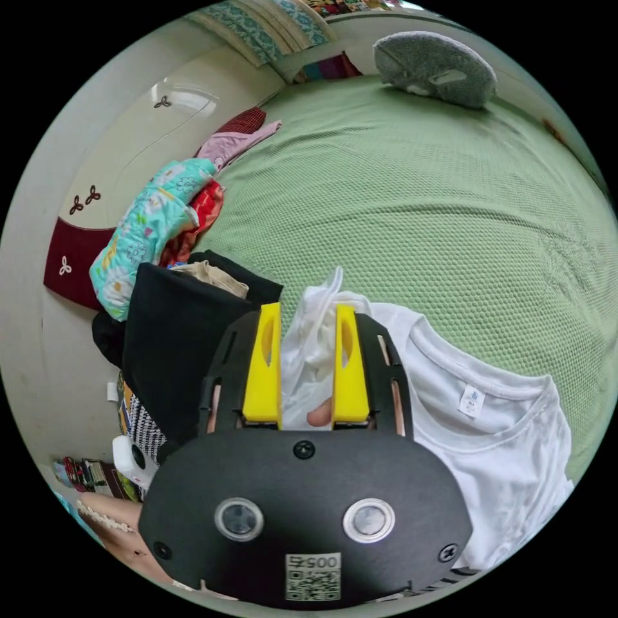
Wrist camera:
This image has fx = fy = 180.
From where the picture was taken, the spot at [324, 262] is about 0.248 meters away.
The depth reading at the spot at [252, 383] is 0.069 meters.
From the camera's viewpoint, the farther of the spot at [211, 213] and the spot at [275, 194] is the spot at [211, 213].
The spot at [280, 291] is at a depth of 0.248 meters.
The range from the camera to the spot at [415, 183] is 0.214 meters.
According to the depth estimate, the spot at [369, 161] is 0.259 meters from the camera.
